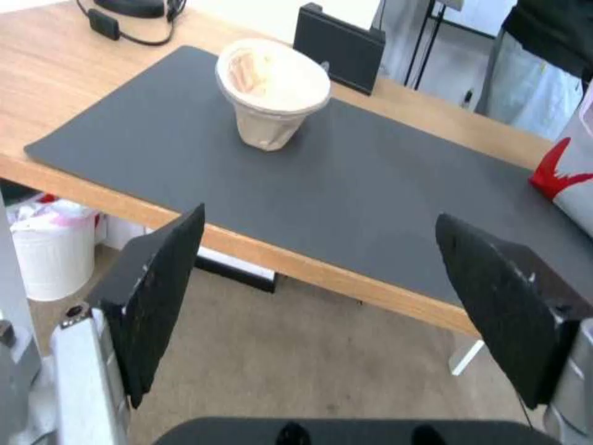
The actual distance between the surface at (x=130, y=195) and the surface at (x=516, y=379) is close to 314mm.
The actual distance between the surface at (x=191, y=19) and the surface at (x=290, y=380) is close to 904mm.
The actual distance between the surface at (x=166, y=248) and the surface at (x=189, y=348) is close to 1096mm.
